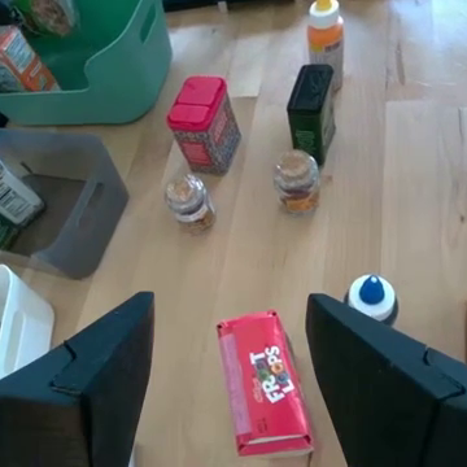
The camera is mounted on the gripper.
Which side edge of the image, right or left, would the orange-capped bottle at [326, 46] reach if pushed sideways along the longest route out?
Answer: Left.
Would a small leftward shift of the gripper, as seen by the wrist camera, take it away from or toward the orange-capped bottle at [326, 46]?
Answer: Away from.
